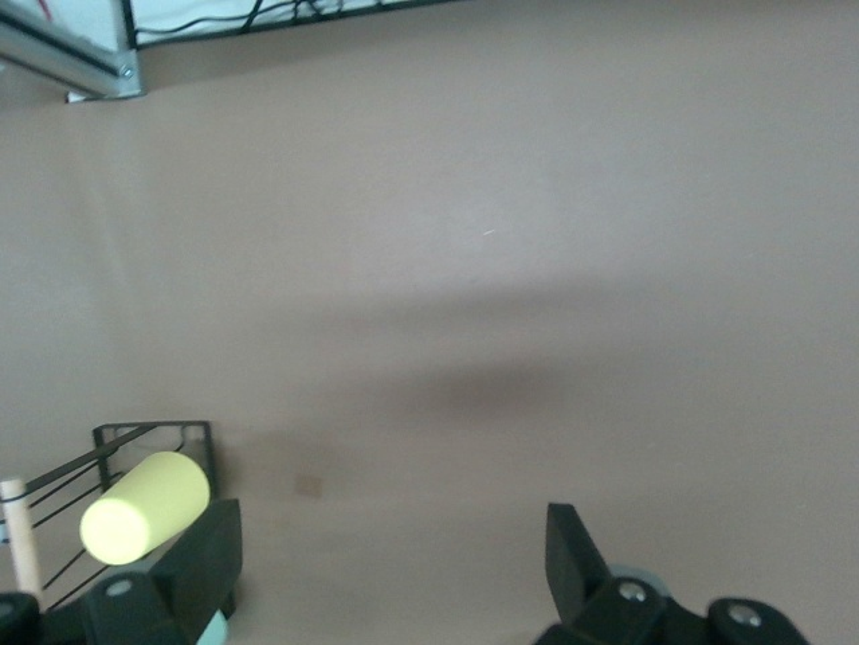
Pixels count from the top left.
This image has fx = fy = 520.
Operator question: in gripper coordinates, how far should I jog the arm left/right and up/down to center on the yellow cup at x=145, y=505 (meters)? left 0.227 meters and down 0.122 meters
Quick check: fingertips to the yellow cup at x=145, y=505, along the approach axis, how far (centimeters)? roughly 25.7 centimeters
